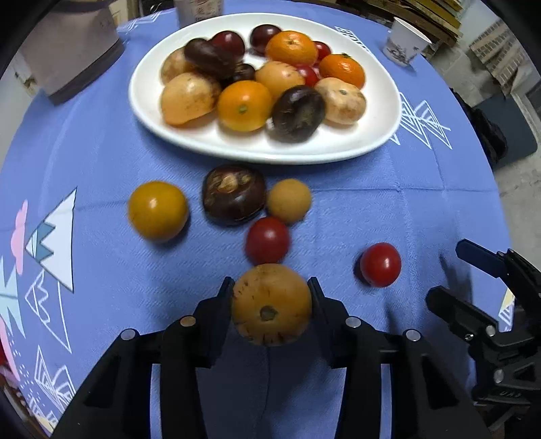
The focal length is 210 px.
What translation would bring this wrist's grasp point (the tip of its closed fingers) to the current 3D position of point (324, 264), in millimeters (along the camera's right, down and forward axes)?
(36, -11, 5)

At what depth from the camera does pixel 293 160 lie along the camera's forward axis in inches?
4.30

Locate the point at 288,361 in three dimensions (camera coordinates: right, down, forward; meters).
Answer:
(0.012, 0.088, 0.119)

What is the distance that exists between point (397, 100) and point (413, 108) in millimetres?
95

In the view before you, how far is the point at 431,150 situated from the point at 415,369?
9.52 inches

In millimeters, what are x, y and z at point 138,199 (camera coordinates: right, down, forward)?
(-73, -17, 96)

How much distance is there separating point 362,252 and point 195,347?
124 mm

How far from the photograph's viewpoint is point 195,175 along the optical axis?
5.35 inches

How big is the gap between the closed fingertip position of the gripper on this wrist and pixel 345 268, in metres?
0.053

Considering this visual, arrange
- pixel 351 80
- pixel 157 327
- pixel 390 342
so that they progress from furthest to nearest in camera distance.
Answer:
pixel 351 80
pixel 157 327
pixel 390 342

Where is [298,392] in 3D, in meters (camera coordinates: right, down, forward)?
(0.019, 0.116, 0.114)

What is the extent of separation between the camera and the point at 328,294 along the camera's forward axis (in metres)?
0.132

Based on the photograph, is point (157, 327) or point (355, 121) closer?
point (157, 327)

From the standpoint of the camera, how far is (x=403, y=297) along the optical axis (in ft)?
0.453

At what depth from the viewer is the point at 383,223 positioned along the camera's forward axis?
0.148 meters

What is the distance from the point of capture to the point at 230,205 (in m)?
0.115

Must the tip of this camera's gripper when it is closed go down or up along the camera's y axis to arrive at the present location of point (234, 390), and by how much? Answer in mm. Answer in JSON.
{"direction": "down", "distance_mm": 76}

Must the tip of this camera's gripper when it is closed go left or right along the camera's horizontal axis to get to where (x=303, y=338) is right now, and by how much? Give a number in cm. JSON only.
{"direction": "right", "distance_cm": 2.1}

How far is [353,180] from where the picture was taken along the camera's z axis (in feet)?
0.500

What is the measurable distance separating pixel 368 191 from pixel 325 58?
0.129 meters

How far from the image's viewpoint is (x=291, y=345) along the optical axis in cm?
12.2

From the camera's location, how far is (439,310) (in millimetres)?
86

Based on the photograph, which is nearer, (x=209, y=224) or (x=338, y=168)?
(x=209, y=224)

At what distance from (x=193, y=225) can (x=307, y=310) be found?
88mm

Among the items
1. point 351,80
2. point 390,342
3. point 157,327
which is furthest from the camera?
point 351,80

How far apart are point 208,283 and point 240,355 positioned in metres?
0.052
